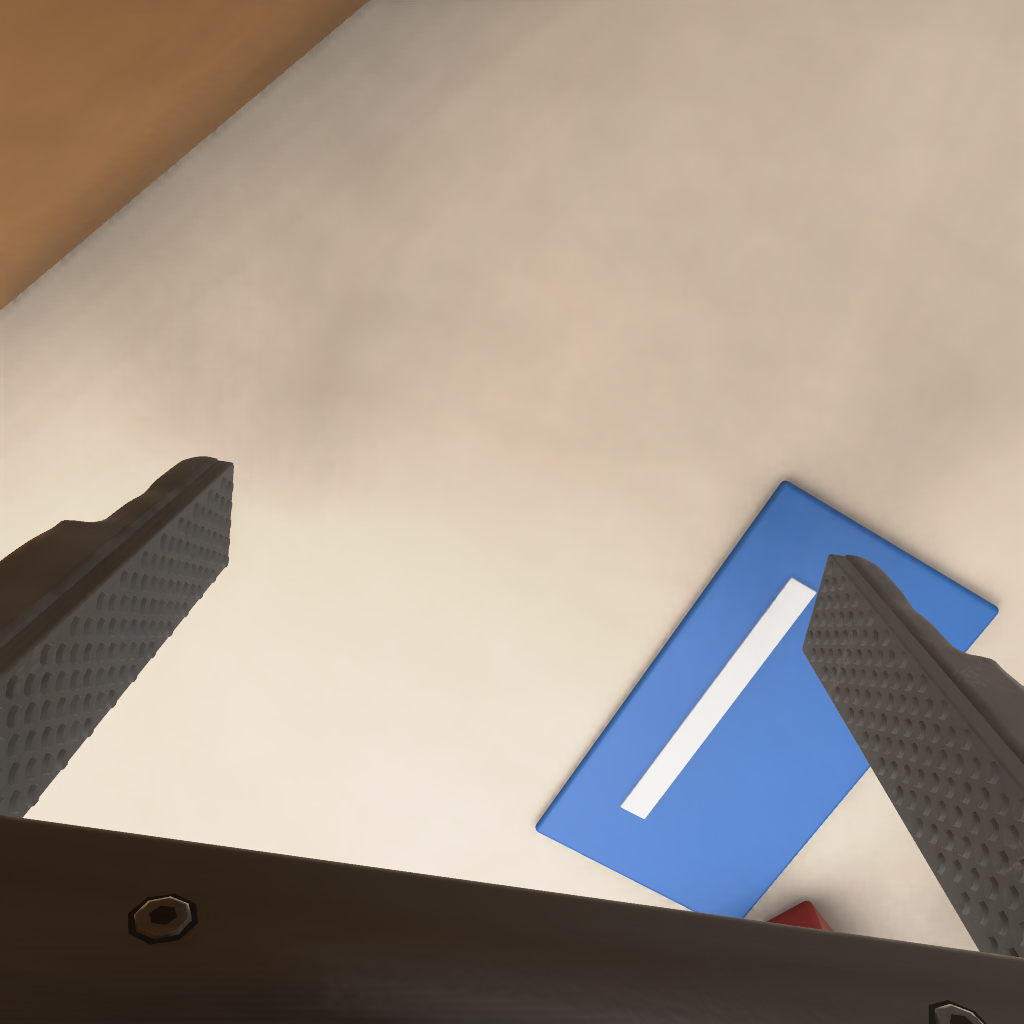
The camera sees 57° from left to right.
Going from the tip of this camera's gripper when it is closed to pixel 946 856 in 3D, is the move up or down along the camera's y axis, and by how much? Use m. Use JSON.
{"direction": "down", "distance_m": 0.041}

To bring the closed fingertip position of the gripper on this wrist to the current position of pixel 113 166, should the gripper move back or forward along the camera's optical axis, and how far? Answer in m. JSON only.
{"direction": "back", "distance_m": 0.025}

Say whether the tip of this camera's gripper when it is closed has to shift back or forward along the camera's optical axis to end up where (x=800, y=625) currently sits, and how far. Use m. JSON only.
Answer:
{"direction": "forward", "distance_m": 0.037}

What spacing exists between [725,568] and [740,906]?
0.105 m

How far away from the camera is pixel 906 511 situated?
0.237m

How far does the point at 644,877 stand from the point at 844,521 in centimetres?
11.7

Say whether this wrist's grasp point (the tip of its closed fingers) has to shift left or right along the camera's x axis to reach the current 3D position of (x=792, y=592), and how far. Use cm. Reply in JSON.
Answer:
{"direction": "right", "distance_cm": 6.8}

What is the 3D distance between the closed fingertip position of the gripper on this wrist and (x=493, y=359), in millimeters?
51

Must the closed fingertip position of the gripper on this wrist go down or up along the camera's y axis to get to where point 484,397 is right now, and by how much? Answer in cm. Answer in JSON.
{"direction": "up", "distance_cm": 3.8}

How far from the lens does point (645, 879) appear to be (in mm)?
271

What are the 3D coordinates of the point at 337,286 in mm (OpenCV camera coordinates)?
(-41, -53, 222)

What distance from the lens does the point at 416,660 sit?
25.3cm

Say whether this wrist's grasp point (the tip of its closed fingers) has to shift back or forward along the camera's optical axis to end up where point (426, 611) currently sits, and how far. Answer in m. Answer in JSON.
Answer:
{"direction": "forward", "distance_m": 0.040}

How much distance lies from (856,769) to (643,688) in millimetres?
64

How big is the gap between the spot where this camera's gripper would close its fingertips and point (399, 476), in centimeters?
4.6

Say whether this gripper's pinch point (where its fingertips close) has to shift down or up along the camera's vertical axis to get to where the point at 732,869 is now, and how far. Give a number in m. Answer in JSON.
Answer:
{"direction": "down", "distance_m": 0.091}

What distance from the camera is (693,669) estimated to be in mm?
249

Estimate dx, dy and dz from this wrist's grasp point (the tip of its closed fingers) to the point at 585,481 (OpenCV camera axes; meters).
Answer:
(0.015, -0.018, 0.028)

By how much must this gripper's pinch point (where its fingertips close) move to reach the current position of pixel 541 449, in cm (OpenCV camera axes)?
(0.4, -2.6, 2.6)

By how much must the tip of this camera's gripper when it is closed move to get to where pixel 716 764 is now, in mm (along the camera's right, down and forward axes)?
(53, 59, 50)
